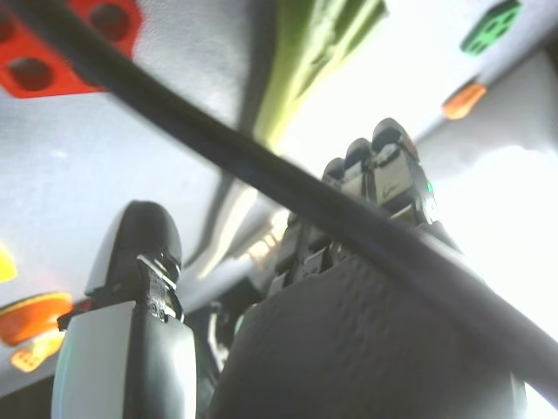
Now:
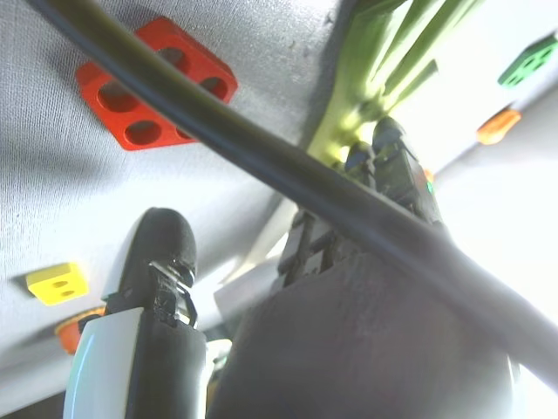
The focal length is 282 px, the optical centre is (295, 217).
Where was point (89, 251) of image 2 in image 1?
[7, 229]
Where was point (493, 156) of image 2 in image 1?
[460, 133]
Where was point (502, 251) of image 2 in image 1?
[468, 228]
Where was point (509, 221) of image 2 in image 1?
[475, 197]
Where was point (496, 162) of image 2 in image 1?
[462, 139]
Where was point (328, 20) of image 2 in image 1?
out of view
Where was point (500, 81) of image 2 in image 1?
[462, 47]
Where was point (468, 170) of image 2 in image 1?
[436, 147]
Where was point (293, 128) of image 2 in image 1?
[233, 85]
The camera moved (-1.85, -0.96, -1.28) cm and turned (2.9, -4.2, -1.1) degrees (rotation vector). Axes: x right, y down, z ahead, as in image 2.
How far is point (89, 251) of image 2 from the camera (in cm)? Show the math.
Match in image 1: (7, 229)
Lens distortion: too large to triangulate
Depth by eye ≈ 17.3 cm
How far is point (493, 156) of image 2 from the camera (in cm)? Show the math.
Match in image 1: (460, 133)
Lens distortion: small
With the camera's turn undone = (460, 133) rotated by (-2.9, 4.2, 1.1) degrees = (488, 148)
Disparity in y = 148 - 156 = -8 px, too small to triangulate
Depth by eye ≈ 43.4 cm
